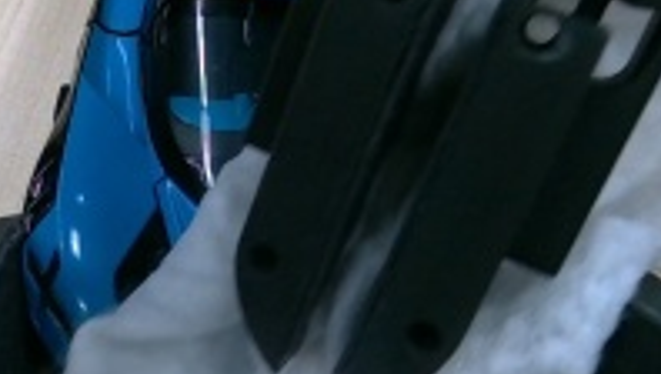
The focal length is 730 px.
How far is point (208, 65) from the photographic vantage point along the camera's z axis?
93mm

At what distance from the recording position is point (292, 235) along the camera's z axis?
6.7 centimetres

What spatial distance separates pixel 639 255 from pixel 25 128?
0.331 ft

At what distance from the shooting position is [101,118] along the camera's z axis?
88 mm

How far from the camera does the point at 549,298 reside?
64 mm

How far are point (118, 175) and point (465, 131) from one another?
4.7cm

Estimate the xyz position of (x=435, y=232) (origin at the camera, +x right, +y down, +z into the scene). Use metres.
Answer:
(0.008, 0.003, 0.057)

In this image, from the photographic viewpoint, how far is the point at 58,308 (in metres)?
0.08

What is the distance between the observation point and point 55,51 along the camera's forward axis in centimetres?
13.4

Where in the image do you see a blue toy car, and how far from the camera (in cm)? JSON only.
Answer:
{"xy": [118, 175], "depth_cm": 8.6}

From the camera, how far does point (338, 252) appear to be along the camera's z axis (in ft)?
0.23

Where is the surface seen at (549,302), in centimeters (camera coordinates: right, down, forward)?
(1.8, 1.0, 6.4)

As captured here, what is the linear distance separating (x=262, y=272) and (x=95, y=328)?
1.6 cm

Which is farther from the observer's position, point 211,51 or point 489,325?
point 211,51

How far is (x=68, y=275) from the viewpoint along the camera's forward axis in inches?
3.16

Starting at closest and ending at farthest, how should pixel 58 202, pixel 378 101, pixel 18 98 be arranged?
1. pixel 378 101
2. pixel 58 202
3. pixel 18 98

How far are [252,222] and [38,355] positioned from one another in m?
0.04

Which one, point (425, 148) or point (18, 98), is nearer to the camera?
point (425, 148)
